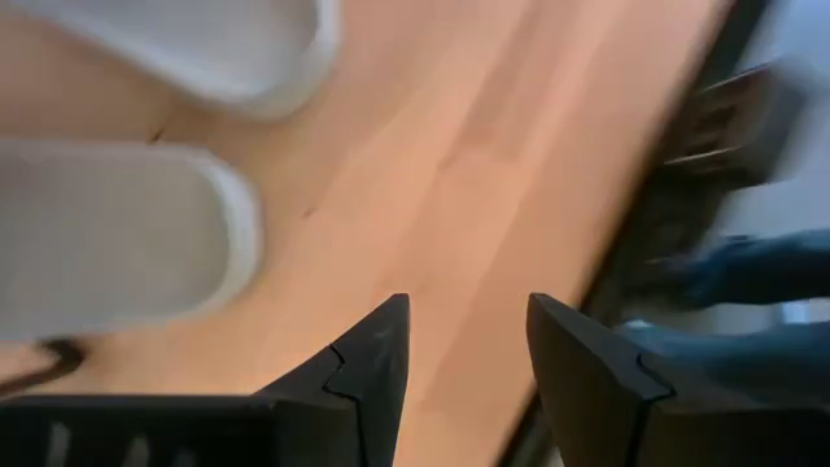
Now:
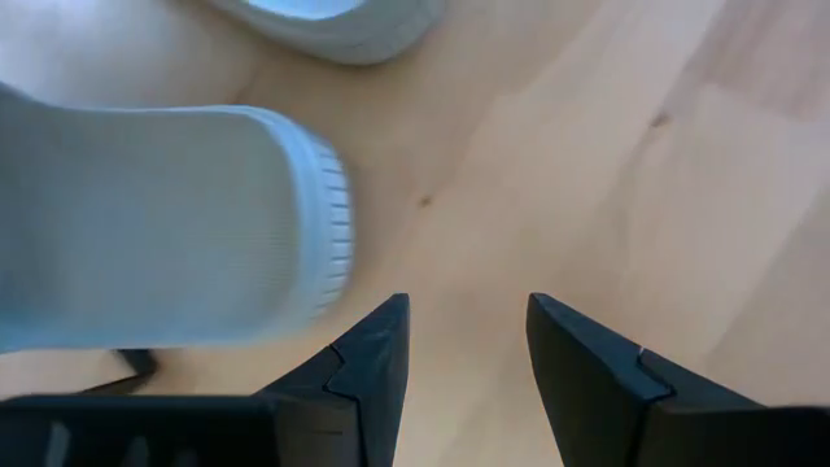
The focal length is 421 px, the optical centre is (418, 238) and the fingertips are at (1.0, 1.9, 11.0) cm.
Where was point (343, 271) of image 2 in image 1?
[252, 266]
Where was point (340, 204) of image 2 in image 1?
[252, 219]
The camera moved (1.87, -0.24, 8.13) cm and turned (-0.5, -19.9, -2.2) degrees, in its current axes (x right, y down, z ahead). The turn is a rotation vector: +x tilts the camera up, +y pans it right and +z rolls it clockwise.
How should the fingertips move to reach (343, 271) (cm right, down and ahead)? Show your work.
Same point in image 1: (252, 266)
Lens distortion: small
Corrected for the turn = (252, 266) rotated by (0.5, 19.9, 2.2) degrees = (405, 257)
Shift in x = 405 - 343 = 62 px
Pixels from centre = 405 - 418 = -13 px
Depth = (focal length * move right - pixels from centre * move ahead) / shift = (421 * 1.87 - (-13) * 8.13) / 62 = (787.27 - (-105.69)) / 62 = 892.96 / 62 = 14.4 cm
Right of the camera = (x - centre x) * depth / focal length = (343 - 418) * 14.4 / 421 = -2.6 cm
Down from the camera = (y - centre y) * depth / focal length = (271 - 238) * 14.4 / 421 = 1.1 cm
Offset = (right, down, depth) - fingertips = (-2.6, 1.1, 14.4) - (1.0, 1.9, 11.0) = (-3.6, -0.8, 3.4) cm
Would the fingertips close on that exact spot? no
